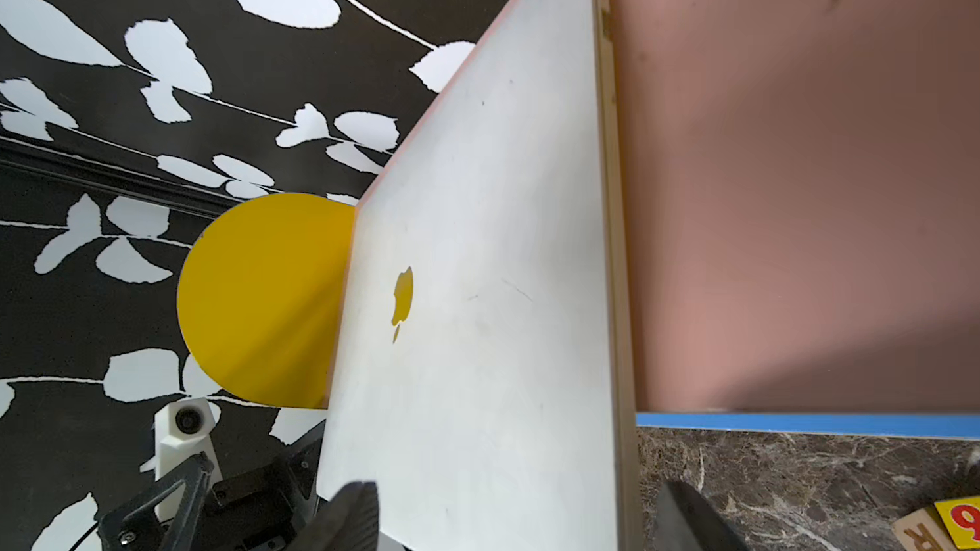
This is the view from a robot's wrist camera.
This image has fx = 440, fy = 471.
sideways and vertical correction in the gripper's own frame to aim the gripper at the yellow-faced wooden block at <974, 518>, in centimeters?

Right: 33.0 cm, then down: 21.4 cm.

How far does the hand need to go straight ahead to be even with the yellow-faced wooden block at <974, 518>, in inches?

5.5 in.

